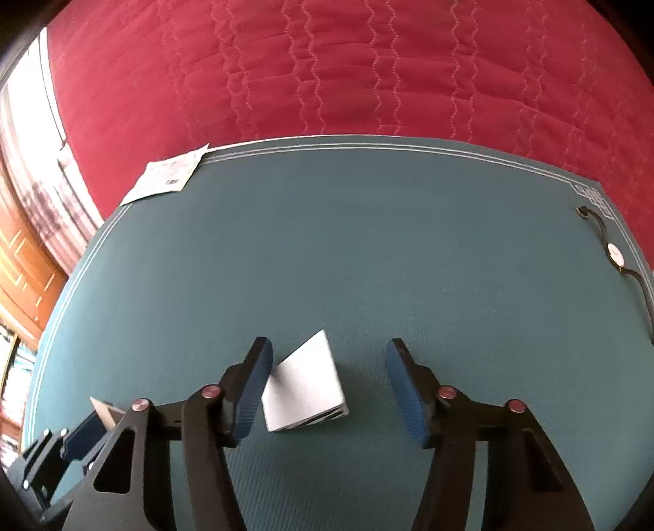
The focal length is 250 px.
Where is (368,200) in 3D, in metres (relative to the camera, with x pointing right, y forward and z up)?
(0.033, 0.201, 0.064)

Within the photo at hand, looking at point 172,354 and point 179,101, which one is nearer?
point 172,354

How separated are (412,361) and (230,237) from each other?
6.53 inches

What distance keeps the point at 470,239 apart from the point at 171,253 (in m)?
0.25

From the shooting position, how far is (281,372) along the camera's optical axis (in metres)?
0.11

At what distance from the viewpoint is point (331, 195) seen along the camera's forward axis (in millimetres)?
211

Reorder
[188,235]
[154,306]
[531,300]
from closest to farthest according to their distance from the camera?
[531,300], [154,306], [188,235]

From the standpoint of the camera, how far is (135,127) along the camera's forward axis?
307 millimetres

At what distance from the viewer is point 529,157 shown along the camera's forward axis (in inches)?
9.43

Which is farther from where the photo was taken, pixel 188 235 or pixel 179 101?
pixel 179 101

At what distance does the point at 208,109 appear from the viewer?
11.26 inches

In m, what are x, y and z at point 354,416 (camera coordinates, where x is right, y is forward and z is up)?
(0.013, 0.110, -0.067)

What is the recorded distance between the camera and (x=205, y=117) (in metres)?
0.30

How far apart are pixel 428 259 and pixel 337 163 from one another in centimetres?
14.6

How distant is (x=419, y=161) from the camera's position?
0.23 metres

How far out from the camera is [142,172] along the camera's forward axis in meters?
0.39

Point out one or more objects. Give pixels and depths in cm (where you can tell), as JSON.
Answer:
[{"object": "wristwatch", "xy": [615, 253]}, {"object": "white flat block", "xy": [305, 388], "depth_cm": 9.2}]

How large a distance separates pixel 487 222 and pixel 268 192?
0.20 m
